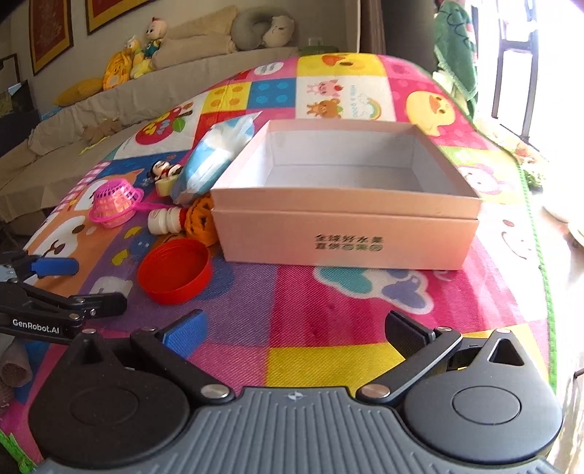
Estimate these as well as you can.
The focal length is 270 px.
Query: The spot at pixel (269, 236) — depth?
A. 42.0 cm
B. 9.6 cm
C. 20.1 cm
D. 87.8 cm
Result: C
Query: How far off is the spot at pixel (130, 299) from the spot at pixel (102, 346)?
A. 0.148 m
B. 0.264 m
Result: A
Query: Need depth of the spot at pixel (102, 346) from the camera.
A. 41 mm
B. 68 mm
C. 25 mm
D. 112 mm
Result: B
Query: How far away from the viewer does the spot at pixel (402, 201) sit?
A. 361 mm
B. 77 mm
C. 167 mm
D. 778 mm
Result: C
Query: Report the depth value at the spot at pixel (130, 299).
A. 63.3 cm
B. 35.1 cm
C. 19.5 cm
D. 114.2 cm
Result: C
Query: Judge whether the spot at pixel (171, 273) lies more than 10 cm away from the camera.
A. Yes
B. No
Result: A
